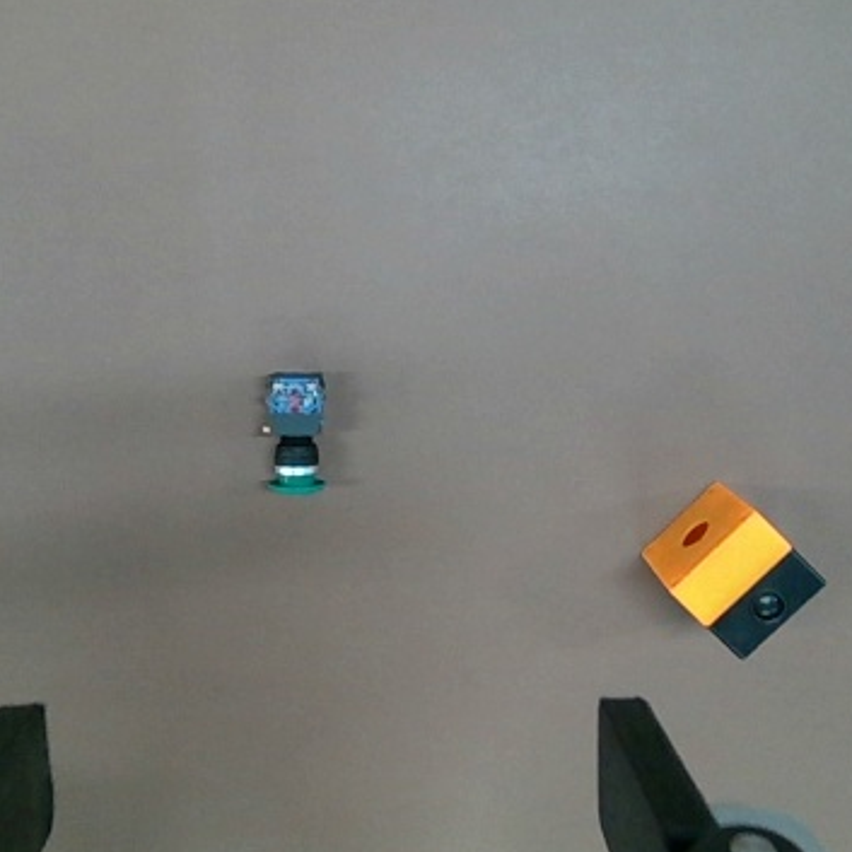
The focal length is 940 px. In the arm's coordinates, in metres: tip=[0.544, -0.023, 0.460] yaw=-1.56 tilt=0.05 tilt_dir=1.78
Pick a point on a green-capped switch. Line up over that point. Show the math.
Green-capped switch: pixel (298, 430)
Where the gripper would land: (396, 380)
Gap right in the picture ≈ -0.063 m
Gap up in the picture ≈ -0.029 m
Picture right, in the arm's axes = (cos(yaw), sin(yaw)) = (cos(-1.56), sin(-1.56)) = (0.011, -1.000)
Picture up, in the arm's axes = (-sin(yaw), cos(yaw)) = (1.000, 0.011)
Move = gap right × picture right + gap up × picture up = -0.063 × (0.011, -1.000) + (-0.029) × (1.000, 0.011) = (-0.030, 0.063) m
Target = tip + move = (0.544, -0.023) + (-0.030, 0.063) = (0.514, 0.040) m
Distance to move = √((-0.030)² + 0.063²) = 0.070 m
Lined up before the move (within 0.02 m)? 0.070 ≥ 0.02, so no
